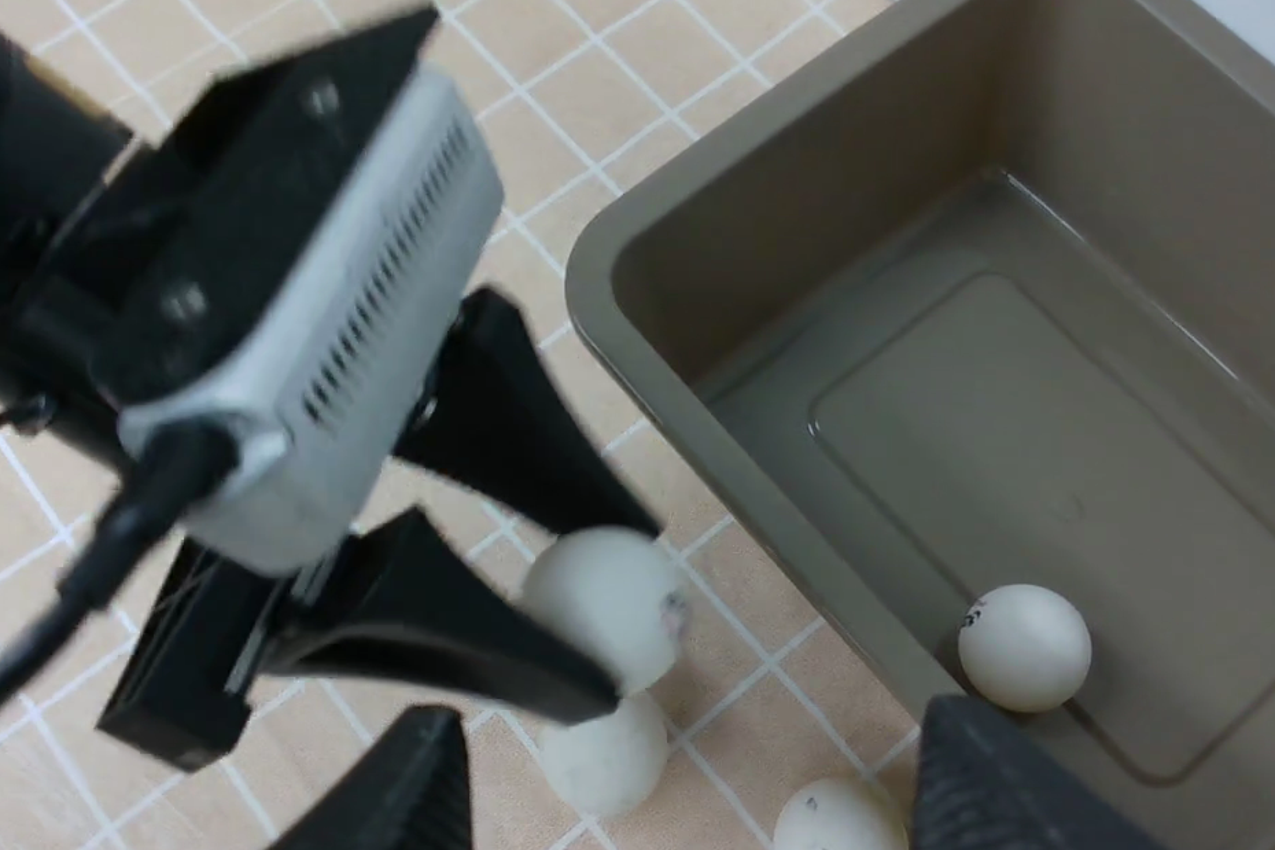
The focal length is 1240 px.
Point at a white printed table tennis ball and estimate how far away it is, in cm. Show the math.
Position in the image: (1023, 636)
Endpoints: (958, 648), (1091, 648)
Apparent size = 1091 - 958 = 133 px
True size ≈ 4.0 cm
Distance from the camera = focal length × true size / apparent size = 1240 × 4.0 / 133 = 37.3 cm
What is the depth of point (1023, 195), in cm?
48.4
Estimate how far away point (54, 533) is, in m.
0.433
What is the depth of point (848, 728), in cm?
41.2
